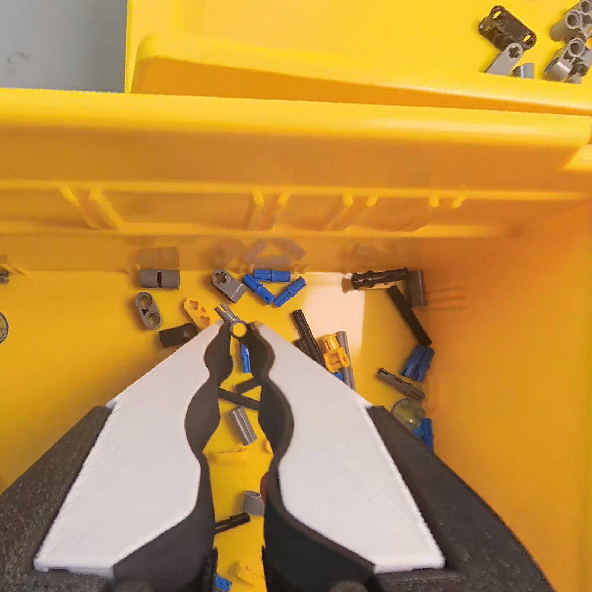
Distance of point (14, 314) from the lens? (in inches) Tell me briefly. -> 6.2 inches.
Is it point (520, 237) or point (118, 236) that's farther from the camera? Tell me briefly. -> Point (520, 237) is further away.
What's farther from the viewpoint: point (537, 556) or point (500, 430)? Tell me briefly. -> Point (500, 430) is the farther one.
Nearer to camera: point (571, 492), or point (12, 78)? Tell me briefly. -> Closer: point (571, 492)
Work out how far point (500, 430) is from point (537, 556). (in inches) Tell me briefly. -> Roughly 1.6 inches in a straight line.
If you stretched a string from point (520, 237) straight to point (12, 78), how long would it be? (in inches) Tell me briefly. -> The distance is about 7.9 inches.
